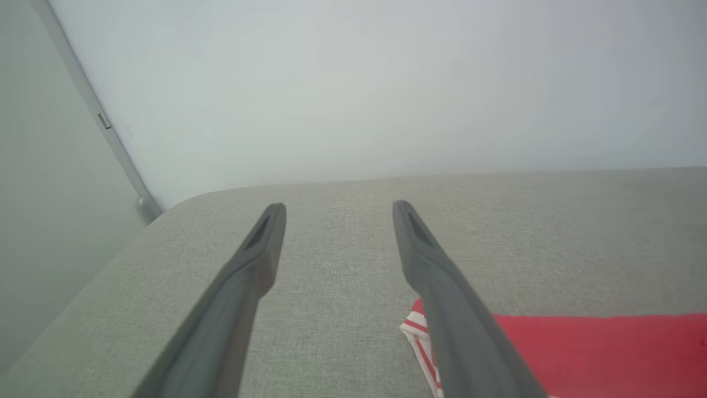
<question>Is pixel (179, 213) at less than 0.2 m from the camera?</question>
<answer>No</answer>
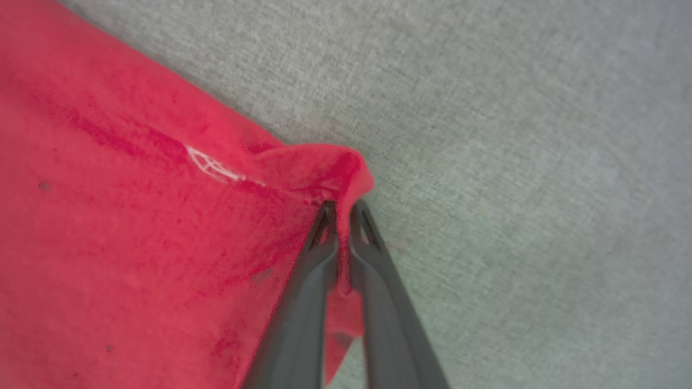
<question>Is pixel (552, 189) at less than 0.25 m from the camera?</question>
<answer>Yes</answer>
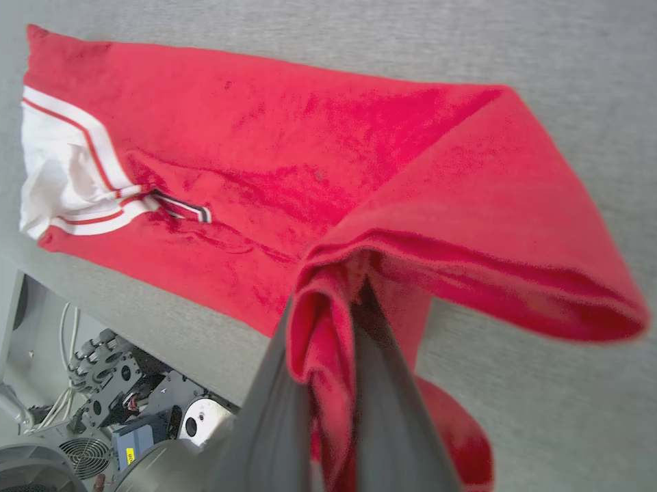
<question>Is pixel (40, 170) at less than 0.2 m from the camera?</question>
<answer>No</answer>
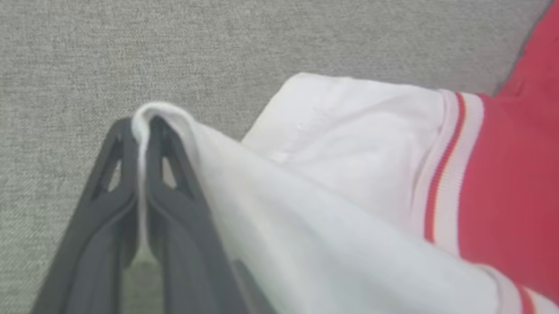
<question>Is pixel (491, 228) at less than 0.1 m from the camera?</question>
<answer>No</answer>
